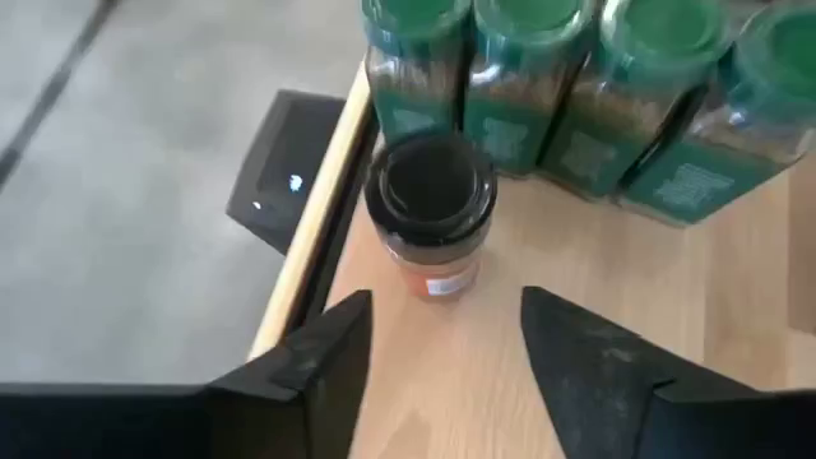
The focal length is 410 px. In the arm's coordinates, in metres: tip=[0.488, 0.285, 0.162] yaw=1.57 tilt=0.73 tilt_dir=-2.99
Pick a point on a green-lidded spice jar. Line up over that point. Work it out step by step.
Green-lidded spice jar: pixel (749, 135)
Where the gripper would land: (461, 348)
Gap right in the picture ≈ 0.114 m
Gap up in the picture ≈ 0.068 m
Picture right, in the arm's axes = (cos(yaw), sin(yaw)) = (cos(1.57), sin(1.57)) = (0.001, 1.000)
Picture up, in the arm's axes = (-sin(yaw), cos(yaw)) = (-1.000, 0.001)
Move = gap right × picture right + gap up × picture up = 0.114 × (0.001, 1.000) + 0.068 × (-1.000, 0.001) = (-0.068, 0.114) m
Goal = tip + move = (0.488, 0.285) + (-0.068, 0.114) = (0.420, 0.399) m
Length of the move = √((-0.068)² + 0.114²) = 0.133 m
Lined up already (within 0.02 m)? 0.133 ≥ 0.02, so no
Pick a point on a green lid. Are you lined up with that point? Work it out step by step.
Green lid: pixel (412, 26)
Where the gripper would land: (461, 348)
Gap right in the picture ≈ -0.009 m
Gap up in the picture ≈ 0.105 m
Picture right, in the arm's axes = (cos(yaw), sin(yaw)) = (cos(1.57), sin(1.57)) = (0.001, 1.000)
Picture up, in the arm's axes = (-sin(yaw), cos(yaw)) = (-1.000, 0.001)
Move = gap right × picture right + gap up × picture up = -0.009 × (0.001, 1.000) + 0.105 × (-1.000, 0.001) = (-0.105, -0.009) m
Goal = tip + move = (0.488, 0.285) + (-0.105, -0.009) = (0.383, 0.276) m
Length of the move = √((-0.105)² + (-0.009)²) = 0.105 m
Lined up (within 0.02 m)? 0.105 ≥ 0.02, so no
